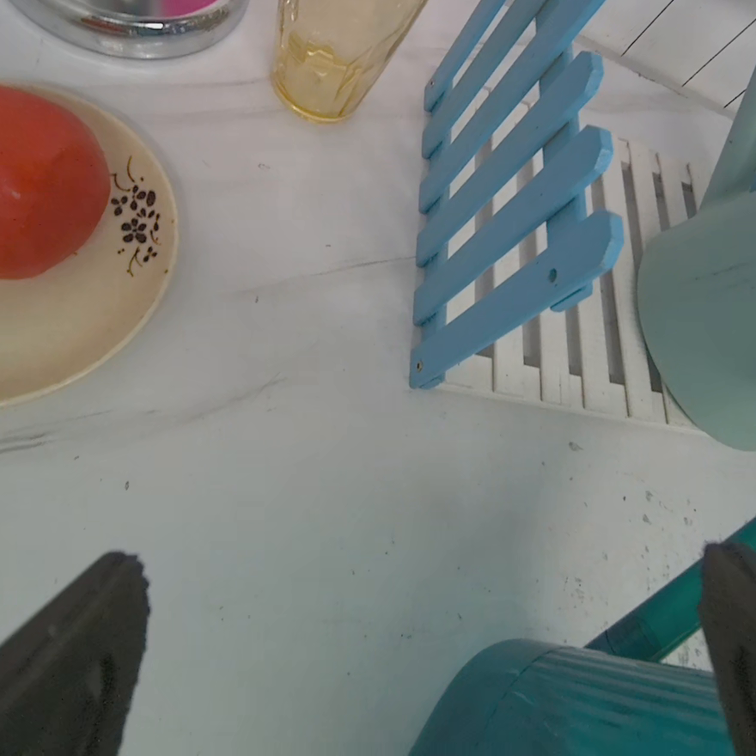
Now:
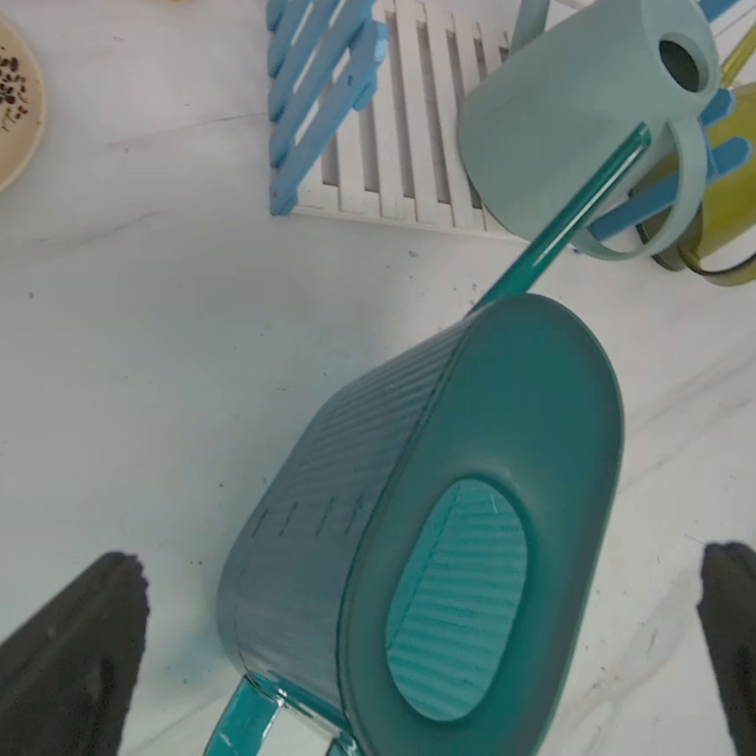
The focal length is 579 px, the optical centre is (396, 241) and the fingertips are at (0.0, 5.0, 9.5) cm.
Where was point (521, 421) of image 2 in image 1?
out of view
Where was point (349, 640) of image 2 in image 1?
out of view
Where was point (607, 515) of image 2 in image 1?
out of view
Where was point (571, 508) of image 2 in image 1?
out of view
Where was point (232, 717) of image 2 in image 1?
out of view
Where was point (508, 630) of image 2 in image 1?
out of view
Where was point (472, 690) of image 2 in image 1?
out of view
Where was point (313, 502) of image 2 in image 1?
out of view
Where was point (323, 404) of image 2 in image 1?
[460, 670]
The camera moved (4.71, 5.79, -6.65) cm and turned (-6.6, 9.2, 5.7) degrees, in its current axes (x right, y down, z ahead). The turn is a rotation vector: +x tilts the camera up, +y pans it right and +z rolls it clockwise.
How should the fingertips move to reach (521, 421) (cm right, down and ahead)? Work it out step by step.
Same point in image 1: out of view, so can't triangulate
Depth ~ 22.0 cm
Right of the camera ~ 4.8 cm
Down from the camera ~ 6.4 cm
Offset = (right, down, depth) - fingertips = (4.8, 6.4, 22.0) - (0.0, 5.0, 9.5) = (4.8, 1.4, 12.5) cm
Between the fingers? no
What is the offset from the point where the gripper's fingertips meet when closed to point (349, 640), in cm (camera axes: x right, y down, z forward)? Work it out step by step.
Same point in image 1: out of view, so can't triangulate
Depth ~ 17.3 cm
Right of the camera ~ -1.4 cm
Down from the camera ~ 11.2 cm
Offset = (right, down, depth) - fingertips = (-1.4, 11.2, 17.3) - (0.0, 5.0, 9.5) = (-1.4, 6.2, 7.8) cm
Between the fingers? no
